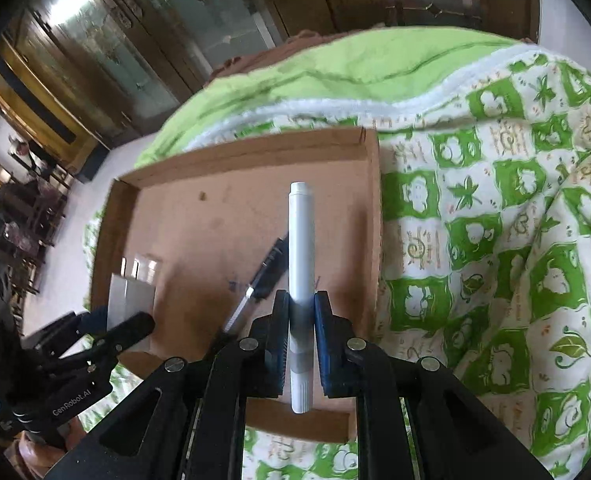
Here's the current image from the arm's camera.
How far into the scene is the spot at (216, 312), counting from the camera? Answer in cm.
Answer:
about 18.5cm
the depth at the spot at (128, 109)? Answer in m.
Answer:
about 1.294m
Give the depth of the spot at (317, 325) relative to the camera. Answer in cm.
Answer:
about 9.7cm
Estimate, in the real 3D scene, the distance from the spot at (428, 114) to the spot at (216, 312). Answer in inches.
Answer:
about 9.3in
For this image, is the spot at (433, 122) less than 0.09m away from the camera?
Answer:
no
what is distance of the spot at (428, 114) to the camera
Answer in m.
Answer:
about 0.154m
